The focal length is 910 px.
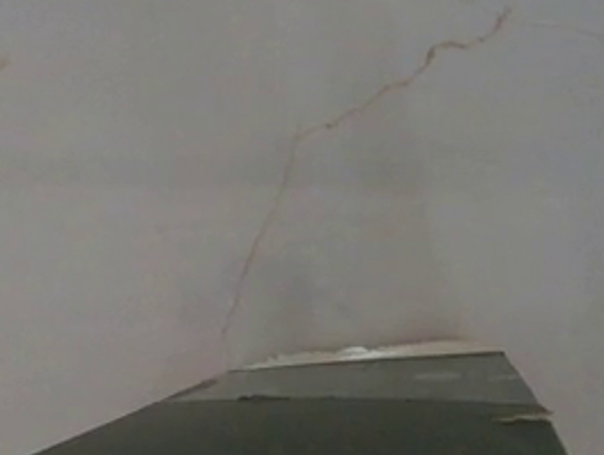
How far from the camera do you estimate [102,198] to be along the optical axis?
203 millimetres

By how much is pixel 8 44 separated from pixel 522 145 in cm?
12.0

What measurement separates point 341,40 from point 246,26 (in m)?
0.022

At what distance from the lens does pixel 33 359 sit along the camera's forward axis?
0.199m

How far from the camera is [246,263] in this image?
204mm

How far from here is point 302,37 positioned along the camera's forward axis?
0.210 m

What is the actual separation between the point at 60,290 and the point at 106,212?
0.067ft

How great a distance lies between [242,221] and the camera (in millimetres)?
205

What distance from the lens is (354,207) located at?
0.207 metres

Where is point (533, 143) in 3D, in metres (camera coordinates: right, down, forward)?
(0.053, -0.019, 0.211)

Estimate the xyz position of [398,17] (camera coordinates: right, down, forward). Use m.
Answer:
(0.022, -0.048, 0.212)

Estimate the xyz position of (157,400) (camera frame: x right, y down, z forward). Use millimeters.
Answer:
(-33, 39, 200)

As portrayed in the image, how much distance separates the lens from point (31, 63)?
205 mm

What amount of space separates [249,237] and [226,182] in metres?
0.014

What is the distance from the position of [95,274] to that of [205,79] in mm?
51

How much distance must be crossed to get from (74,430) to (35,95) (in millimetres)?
77

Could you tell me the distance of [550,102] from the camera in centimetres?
21.2

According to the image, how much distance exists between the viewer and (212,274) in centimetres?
20.4
